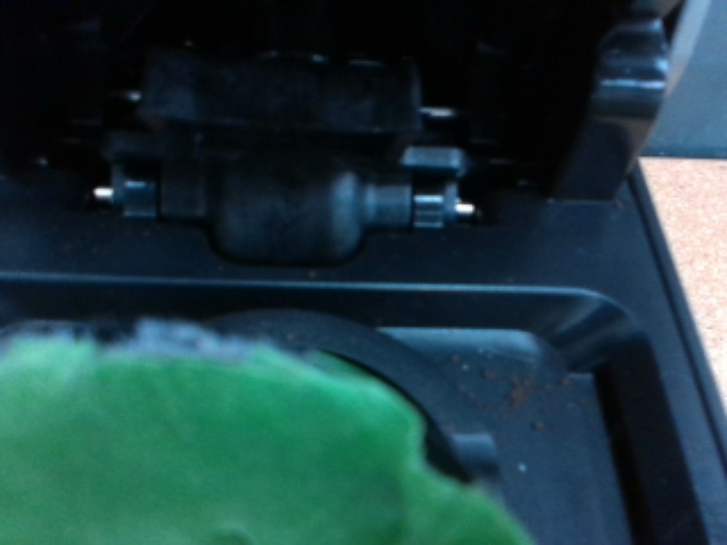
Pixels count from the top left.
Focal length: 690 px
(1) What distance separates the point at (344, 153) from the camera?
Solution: 9.8 cm
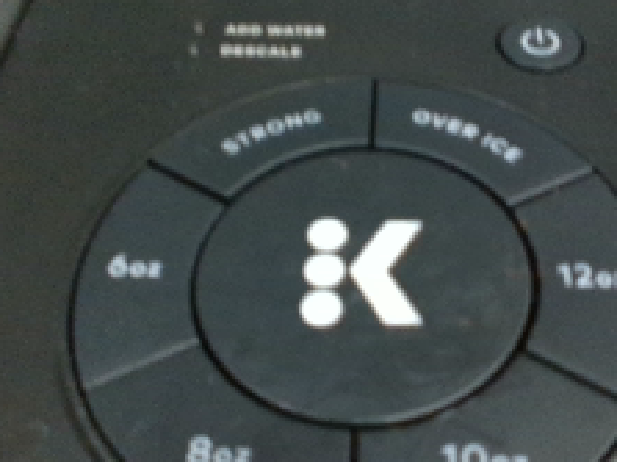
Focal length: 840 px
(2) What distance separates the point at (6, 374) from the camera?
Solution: 9.3 cm
